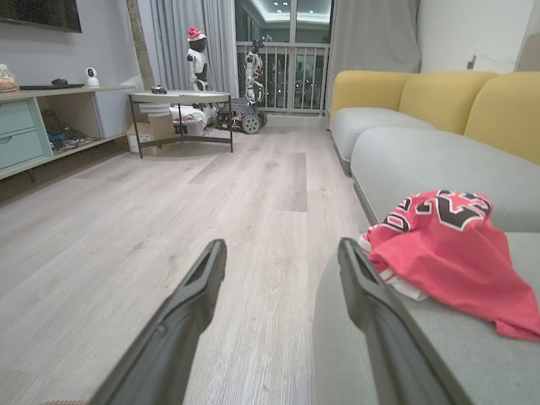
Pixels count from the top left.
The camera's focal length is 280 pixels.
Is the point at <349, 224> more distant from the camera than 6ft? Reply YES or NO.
NO
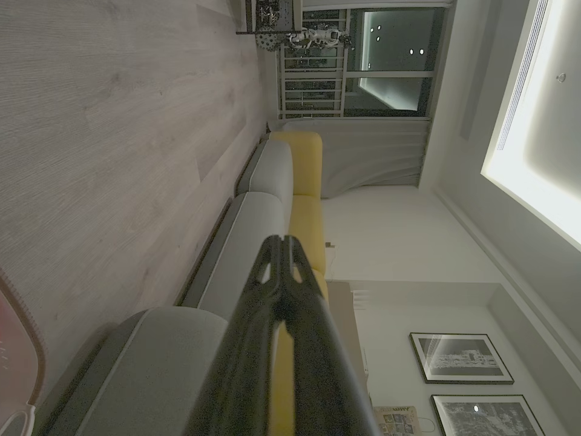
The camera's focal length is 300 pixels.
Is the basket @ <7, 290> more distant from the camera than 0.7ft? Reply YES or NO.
YES
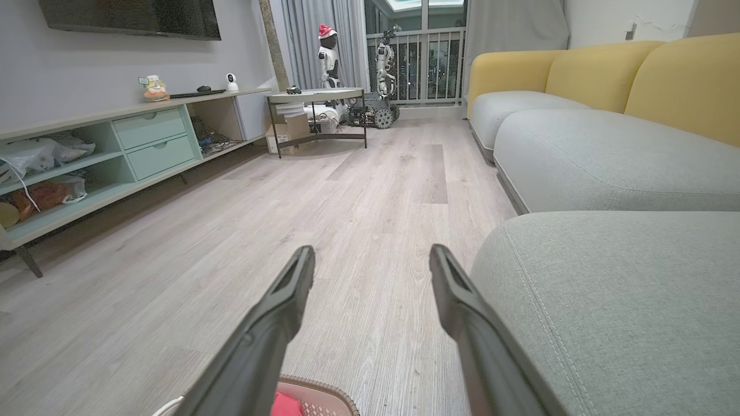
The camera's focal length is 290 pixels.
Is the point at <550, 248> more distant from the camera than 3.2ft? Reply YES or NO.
NO
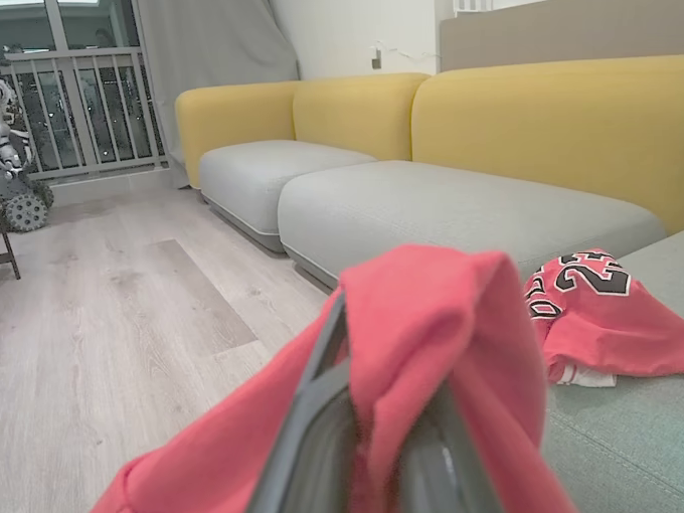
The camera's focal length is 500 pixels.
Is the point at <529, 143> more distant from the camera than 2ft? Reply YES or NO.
YES
